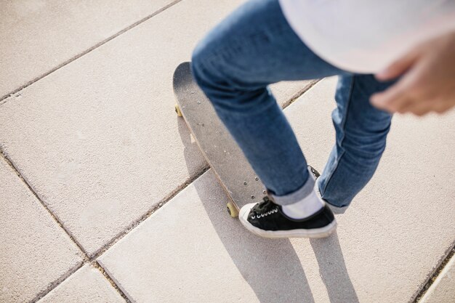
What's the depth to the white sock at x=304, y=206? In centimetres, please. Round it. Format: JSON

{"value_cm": 112}

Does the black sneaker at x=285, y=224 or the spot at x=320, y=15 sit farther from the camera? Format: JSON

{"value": "black sneaker at x=285, y=224"}

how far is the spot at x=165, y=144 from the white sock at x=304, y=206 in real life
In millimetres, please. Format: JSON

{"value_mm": 666}

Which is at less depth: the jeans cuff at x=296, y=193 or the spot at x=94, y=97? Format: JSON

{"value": "jeans cuff at x=296, y=193"}

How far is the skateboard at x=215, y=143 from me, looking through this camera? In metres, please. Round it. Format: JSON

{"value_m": 1.55}

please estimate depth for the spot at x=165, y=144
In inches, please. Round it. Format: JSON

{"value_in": 64}

